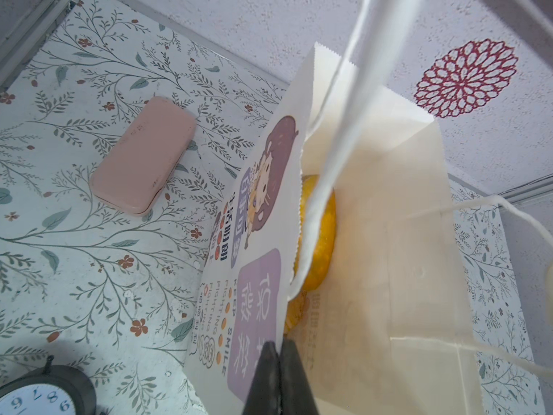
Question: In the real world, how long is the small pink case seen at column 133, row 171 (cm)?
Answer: About 16.4 cm.

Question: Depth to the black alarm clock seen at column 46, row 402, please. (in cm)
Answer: About 22.1 cm.

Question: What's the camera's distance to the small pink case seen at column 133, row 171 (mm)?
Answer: About 313 mm.

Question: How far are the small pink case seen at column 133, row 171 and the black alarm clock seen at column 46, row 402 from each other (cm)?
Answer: About 23.3 cm.

